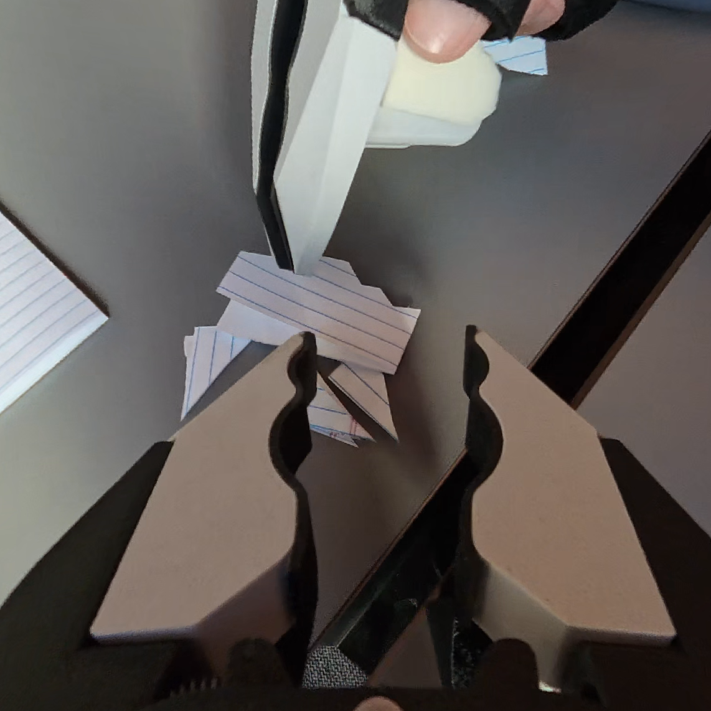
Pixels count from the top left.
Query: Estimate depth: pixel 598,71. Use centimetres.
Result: 20.8 centimetres
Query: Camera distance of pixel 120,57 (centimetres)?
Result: 23.7 centimetres
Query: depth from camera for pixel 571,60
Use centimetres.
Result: 21.2 centimetres
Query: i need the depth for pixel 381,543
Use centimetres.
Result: 15.0 centimetres
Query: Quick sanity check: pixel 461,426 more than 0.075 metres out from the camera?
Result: yes
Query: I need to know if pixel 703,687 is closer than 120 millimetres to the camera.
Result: yes
